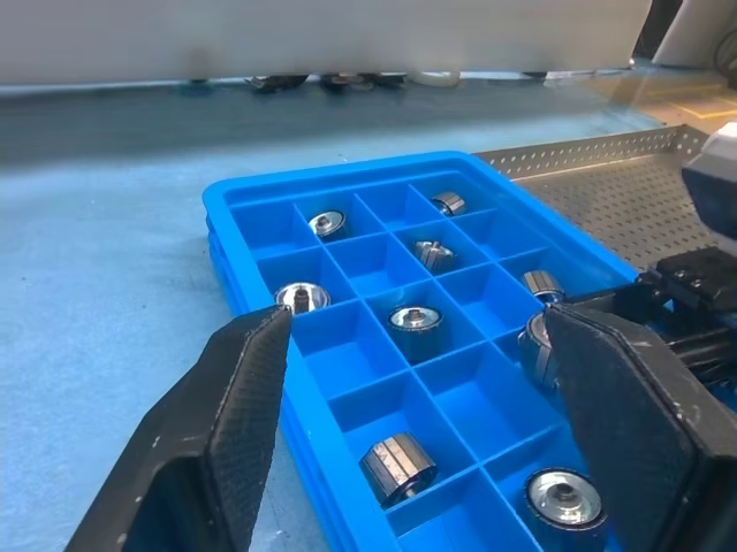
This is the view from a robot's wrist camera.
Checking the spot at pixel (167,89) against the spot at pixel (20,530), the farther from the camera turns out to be the spot at pixel (167,89).
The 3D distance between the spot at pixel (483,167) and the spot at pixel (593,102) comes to 50.0 centimetres.
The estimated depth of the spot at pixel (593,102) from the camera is 75.5 centimetres.
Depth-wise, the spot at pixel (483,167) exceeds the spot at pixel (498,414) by 14.1 centimetres.
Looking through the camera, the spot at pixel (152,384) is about 25.0 centimetres away.
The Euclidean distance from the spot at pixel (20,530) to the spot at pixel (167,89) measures 56.0 centimetres.
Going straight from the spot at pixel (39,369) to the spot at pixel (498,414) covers 25.8 centimetres.
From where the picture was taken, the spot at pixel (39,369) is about 25.0 centimetres away.
